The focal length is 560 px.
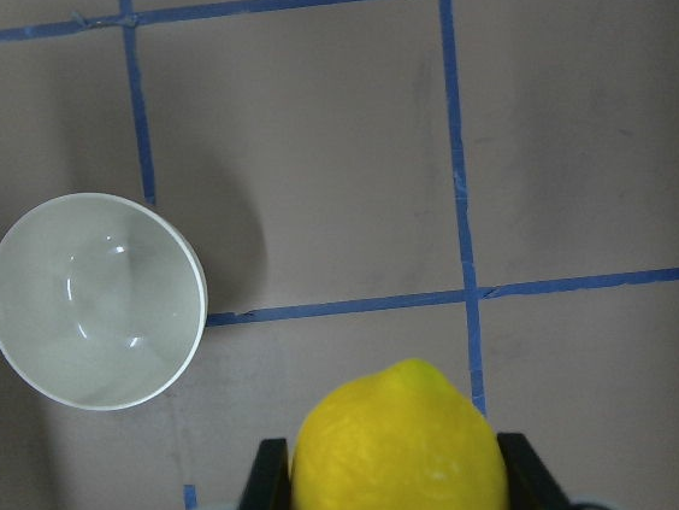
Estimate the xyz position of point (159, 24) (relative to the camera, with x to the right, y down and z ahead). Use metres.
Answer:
(-0.136, -0.174, 0.427)

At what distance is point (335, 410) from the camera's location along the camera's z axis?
14.7 cm

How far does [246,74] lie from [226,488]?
13.18 inches

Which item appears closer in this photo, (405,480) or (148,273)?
(405,480)

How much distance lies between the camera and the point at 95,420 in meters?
0.462

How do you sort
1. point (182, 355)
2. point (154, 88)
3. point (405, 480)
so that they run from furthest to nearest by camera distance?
1. point (154, 88)
2. point (182, 355)
3. point (405, 480)

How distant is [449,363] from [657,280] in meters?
0.177

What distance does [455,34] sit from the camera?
42.3 centimetres

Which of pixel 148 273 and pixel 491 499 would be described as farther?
pixel 148 273

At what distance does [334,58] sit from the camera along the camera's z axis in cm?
42.7

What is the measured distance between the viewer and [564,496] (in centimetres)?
11.8

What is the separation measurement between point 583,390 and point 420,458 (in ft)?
1.211

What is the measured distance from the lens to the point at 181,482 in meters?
0.464

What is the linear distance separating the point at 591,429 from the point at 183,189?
0.382m

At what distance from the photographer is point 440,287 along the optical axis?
0.443 metres

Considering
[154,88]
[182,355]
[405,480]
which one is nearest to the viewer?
[405,480]

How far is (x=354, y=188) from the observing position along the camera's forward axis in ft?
1.433

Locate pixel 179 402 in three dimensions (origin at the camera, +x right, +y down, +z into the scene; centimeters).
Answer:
(-13.1, 12.0, 45.8)

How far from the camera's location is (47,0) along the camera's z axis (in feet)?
1.400

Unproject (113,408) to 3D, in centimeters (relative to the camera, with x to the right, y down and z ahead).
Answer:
(-15.7, 10.7, 39.0)

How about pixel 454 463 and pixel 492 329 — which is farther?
pixel 492 329

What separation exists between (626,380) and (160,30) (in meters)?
0.457

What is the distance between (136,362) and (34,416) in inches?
4.37
